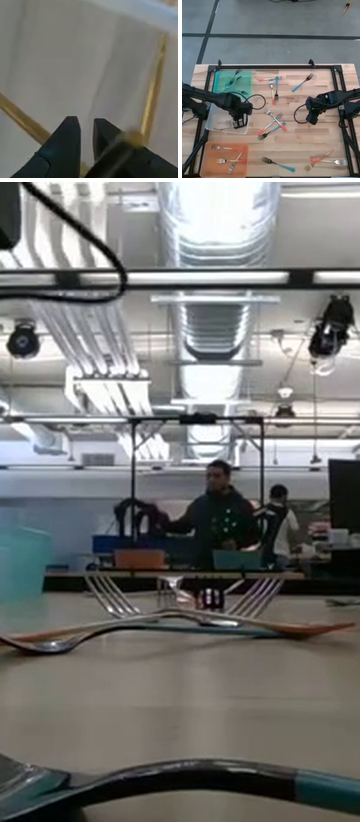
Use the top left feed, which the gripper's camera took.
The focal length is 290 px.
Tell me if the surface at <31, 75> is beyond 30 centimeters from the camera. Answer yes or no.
No
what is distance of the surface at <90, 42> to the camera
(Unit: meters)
0.174
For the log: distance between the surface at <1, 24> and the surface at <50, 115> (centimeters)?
6.4
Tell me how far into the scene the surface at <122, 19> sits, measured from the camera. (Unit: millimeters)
171
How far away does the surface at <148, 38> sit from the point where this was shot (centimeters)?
17.6
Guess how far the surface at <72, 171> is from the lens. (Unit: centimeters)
6.7
